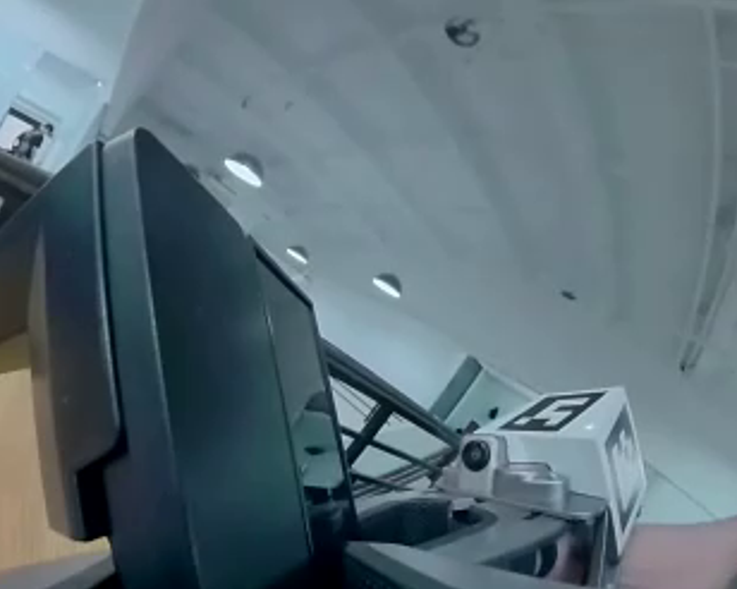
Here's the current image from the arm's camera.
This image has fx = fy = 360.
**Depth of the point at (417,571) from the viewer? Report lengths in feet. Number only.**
0.3

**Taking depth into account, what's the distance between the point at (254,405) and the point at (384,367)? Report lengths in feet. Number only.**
23.5

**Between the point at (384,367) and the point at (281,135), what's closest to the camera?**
point at (281,135)

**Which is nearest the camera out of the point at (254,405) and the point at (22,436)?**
point at (254,405)

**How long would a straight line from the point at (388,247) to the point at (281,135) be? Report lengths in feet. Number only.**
8.2

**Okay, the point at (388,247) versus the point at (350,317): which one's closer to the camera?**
point at (388,247)

